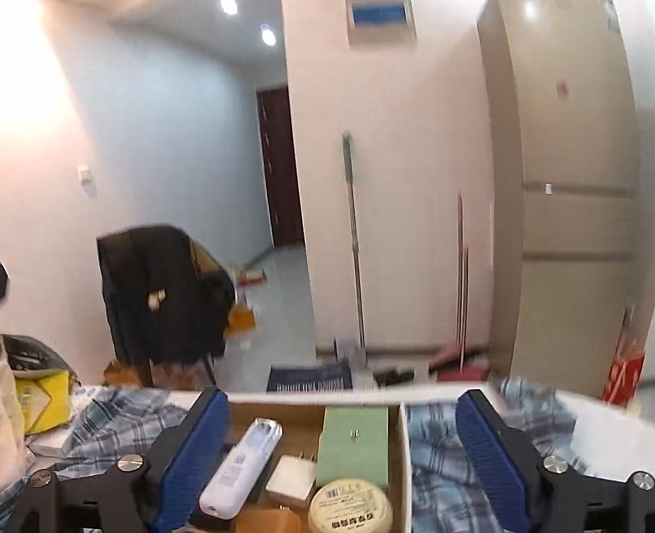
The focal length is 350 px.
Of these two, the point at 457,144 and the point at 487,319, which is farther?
the point at 487,319

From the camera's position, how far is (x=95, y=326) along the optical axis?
5.652 feet

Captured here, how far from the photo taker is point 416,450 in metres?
0.336

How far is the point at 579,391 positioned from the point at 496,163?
42.90 inches

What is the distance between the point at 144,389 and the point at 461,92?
1.630m

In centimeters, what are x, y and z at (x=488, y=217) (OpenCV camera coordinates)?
(75.6, -24.2, 150.7)

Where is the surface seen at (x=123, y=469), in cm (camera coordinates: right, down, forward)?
(-5.4, 5.1, 6.7)

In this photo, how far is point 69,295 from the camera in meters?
1.542

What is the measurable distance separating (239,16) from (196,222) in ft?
6.115

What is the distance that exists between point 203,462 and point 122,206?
2380mm

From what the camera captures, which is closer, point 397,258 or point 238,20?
point 397,258

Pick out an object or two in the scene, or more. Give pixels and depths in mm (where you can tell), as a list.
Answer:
- white remote [240,467]: 292 mm
- white round table [640,454]
- orange soap case [267,527]: 243 mm
- yellow box [42,400]
- round cream tin [351,512]: 229 mm
- white plug adapter [291,479]: 295 mm

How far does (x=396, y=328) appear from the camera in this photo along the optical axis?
5.796 ft

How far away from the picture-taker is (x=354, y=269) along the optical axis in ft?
5.600

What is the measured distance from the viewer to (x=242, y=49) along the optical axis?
3113 mm

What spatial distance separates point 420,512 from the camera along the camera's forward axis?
0.257m

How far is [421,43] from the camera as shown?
135.3 cm
